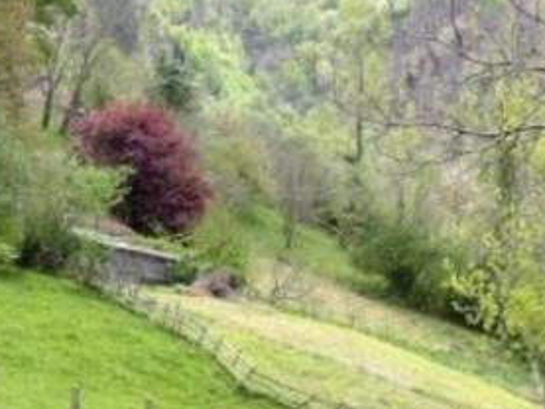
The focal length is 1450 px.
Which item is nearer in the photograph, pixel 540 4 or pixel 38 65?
pixel 540 4

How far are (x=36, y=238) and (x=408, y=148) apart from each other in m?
39.4

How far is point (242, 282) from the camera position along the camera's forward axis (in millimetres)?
57582

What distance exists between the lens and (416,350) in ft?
182

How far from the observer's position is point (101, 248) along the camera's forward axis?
4834 centimetres

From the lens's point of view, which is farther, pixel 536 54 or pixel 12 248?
pixel 12 248

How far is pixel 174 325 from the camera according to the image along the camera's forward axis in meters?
43.8

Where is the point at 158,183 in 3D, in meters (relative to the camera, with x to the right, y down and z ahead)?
(-4.97, -0.90, 63.40)

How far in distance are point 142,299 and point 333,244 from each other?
30697 millimetres

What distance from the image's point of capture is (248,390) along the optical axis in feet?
129

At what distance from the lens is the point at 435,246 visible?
64572 millimetres

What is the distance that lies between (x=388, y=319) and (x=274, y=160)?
61.5ft

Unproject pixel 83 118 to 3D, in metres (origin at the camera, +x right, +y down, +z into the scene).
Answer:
(-8.89, -4.02, 68.63)

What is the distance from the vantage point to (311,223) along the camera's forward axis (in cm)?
7854

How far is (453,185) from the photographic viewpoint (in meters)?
55.5

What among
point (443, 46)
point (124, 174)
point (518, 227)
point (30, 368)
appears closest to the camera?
point (443, 46)

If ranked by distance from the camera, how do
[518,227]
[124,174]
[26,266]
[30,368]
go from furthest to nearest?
[124,174] → [26,266] → [30,368] → [518,227]

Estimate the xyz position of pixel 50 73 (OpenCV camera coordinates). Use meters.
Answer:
(-12.13, -7.14, 79.70)

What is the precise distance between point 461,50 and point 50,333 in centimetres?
3309

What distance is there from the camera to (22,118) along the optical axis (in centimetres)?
5589

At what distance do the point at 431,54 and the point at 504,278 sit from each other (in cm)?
2107

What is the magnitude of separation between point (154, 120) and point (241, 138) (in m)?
14.3

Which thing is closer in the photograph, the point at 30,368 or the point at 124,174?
the point at 30,368
